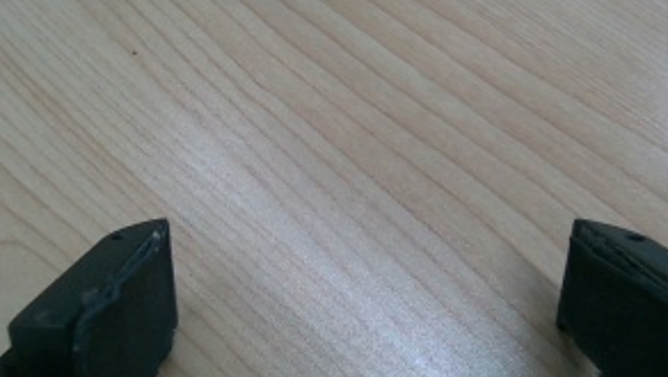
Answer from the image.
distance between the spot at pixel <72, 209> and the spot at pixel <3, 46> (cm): 6.3
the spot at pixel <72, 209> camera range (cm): 11.4
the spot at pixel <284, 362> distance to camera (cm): 9.6
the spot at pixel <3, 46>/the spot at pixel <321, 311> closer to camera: spot at pixel <321, 311>
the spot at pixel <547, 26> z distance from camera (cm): 14.8
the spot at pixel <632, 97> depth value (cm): 13.4
